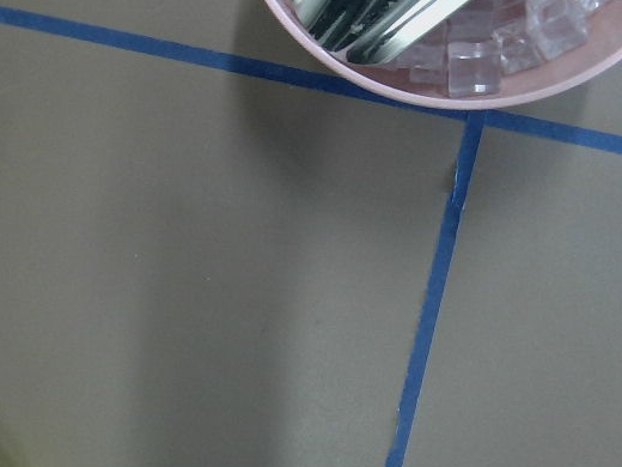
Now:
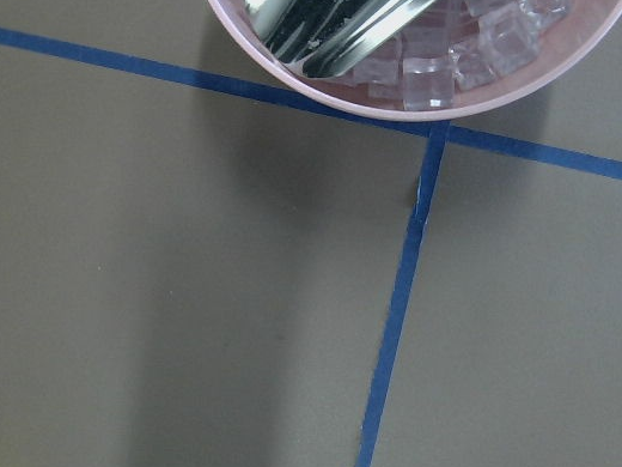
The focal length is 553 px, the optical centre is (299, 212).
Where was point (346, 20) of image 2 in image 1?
[391, 4]
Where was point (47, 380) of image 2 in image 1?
[86, 365]
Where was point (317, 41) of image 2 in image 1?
[360, 25]
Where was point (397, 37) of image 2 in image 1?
[444, 21]
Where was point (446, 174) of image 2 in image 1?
[484, 158]
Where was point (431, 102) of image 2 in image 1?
[475, 87]
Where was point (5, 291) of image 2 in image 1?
[42, 278]
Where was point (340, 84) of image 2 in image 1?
[379, 68]
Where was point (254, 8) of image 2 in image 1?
out of view
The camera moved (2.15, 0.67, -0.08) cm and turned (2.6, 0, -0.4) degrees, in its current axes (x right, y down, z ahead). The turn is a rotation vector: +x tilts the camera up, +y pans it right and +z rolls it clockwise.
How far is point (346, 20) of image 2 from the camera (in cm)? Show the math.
In image 1: (391, 4)
Lens distortion: small
Corrected for the turn = (391, 4) rotated by (-2.6, 0, 0.4) degrees = (391, 33)
Disparity in x = 391 − 346 = 45 px
Pixels from centre = 391 − 299 = 92 px
Depth = (focal length × move right − pixels from centre × move ahead) / disparity = (553 × 2.15 − 92 × (-0.08)) / 45 = (1188.95 − (-7.36)) / 45 = 1196.31 / 45 = 26.6 cm
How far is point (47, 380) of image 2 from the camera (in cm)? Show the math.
In image 1: (86, 365)
Lens distortion: small
Corrected for the turn = (86, 365) rotated by (-2.6, 0, 0.4) degrees = (82, 391)
Disparity in x = 82 − 47 = 35 px
Pixels from centre = 82 − 299 = -217 px
Depth = (focal length × move right − pixels from centre × move ahead) / disparity = (553 × 2.15 − (-217) × (-0.08)) / 35 = (1188.95 − 17.36) / 35 = 1171.59 / 35 = 33.5 cm
